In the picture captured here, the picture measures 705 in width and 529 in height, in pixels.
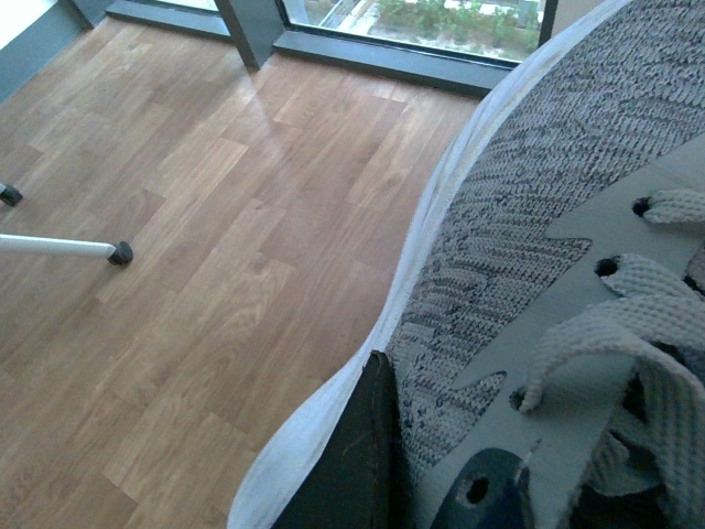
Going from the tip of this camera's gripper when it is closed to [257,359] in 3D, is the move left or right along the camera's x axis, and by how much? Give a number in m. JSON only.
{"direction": "left", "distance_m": 0.180}

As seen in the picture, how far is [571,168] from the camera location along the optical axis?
87mm

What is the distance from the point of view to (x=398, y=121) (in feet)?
3.406

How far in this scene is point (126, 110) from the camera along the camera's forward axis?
1.267 m

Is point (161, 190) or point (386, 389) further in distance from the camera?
point (161, 190)

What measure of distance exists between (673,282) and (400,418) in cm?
4.8

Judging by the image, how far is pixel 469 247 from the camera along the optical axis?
0.092m

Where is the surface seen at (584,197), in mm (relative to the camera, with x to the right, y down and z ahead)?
(43, -14, 82)

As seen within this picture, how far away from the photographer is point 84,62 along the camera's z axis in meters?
1.457

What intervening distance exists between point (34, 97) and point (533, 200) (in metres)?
1.766

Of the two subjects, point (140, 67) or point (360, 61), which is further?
point (140, 67)

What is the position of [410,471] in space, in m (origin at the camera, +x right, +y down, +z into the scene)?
(0.009, 0.033, 0.071)

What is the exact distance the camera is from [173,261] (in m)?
0.954

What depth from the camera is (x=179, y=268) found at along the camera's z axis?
0.941 m

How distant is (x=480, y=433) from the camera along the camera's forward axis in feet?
0.223

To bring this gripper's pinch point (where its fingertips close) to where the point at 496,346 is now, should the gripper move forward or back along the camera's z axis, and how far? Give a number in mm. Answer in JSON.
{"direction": "back", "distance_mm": 27}

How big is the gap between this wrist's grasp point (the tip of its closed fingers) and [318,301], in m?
0.731

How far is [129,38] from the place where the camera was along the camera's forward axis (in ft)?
4.867

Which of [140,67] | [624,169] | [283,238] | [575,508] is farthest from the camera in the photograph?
[140,67]

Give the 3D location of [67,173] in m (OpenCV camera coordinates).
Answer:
(-0.762, -0.260, 1.167)

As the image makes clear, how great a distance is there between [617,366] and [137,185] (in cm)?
120.6

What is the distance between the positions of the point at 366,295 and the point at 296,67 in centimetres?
76.3

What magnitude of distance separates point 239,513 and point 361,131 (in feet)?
3.305

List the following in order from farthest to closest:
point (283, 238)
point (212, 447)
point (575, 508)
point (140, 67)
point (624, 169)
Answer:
point (140, 67) > point (283, 238) > point (212, 447) > point (624, 169) > point (575, 508)

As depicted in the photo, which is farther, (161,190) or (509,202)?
(161,190)

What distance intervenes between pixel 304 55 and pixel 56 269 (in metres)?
0.827

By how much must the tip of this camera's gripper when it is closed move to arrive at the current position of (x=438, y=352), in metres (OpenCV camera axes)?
(0.007, -0.006, -0.019)
